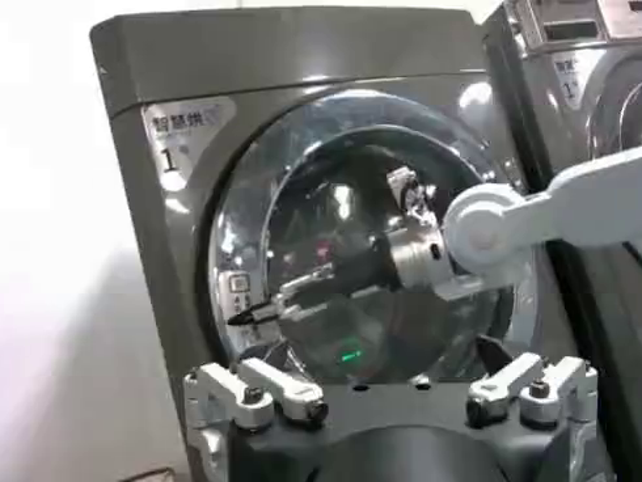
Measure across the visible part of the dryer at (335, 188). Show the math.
Actual size ≈ 66.0 cm
Opposite edges: (136, 235), (511, 147)
Size in pixels = √((511 − 136)² + (235 − 147)²) = 385 px
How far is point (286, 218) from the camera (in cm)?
65.9
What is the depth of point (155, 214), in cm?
58.1
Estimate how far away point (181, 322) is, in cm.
56.1
